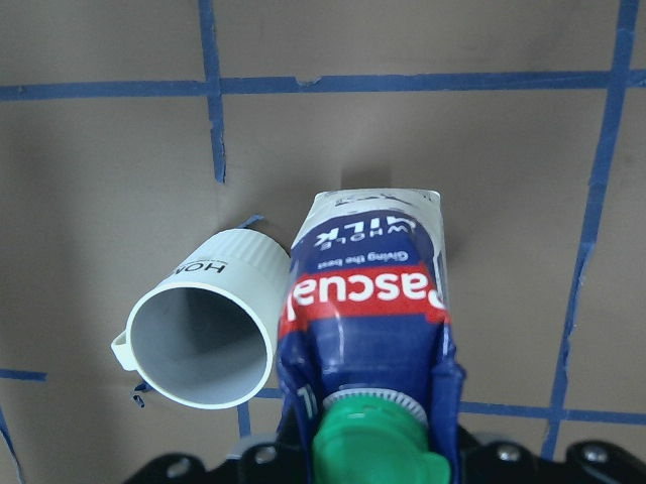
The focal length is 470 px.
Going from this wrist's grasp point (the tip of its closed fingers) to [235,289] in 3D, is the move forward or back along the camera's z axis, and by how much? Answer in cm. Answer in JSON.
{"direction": "forward", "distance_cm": 9.1}

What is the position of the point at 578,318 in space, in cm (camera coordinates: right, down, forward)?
(17.6, 5.3, 32.5)

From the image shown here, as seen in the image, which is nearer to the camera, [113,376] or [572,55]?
[572,55]

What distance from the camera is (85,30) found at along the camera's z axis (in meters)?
0.303

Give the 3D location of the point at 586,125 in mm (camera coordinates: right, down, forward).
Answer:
(158, -70, 282)

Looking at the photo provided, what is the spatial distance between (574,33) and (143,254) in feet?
1.050

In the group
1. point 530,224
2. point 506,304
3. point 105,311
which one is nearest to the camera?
point 530,224

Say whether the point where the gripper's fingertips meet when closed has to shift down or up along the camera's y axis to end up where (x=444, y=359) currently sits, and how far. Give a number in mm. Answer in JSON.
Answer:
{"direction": "up", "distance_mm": 27}

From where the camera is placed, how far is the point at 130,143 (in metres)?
0.326

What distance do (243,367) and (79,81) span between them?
0.725ft

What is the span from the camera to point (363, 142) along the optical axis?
304mm

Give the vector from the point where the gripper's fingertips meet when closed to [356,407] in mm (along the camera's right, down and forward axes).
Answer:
(-4, -16, -42)

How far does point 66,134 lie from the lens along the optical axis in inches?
12.99

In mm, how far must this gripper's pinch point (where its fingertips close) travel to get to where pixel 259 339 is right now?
167

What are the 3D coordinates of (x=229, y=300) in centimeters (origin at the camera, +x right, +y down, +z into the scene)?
(-7.1, 4.4, 34.9)

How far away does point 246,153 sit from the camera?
1.040ft

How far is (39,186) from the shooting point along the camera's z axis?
34.7cm

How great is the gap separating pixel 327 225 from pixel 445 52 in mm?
166

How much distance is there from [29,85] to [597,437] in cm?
48.6

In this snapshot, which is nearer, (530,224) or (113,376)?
(530,224)

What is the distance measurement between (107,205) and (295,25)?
7.32 inches

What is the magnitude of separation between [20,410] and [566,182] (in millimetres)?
494

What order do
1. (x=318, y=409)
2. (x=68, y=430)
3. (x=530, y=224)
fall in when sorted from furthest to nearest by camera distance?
(x=68, y=430) > (x=530, y=224) > (x=318, y=409)

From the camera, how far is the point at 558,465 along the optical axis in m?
0.106

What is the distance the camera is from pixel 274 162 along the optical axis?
0.316 m

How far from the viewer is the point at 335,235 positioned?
15.9 cm

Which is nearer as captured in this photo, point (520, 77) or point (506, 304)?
point (520, 77)
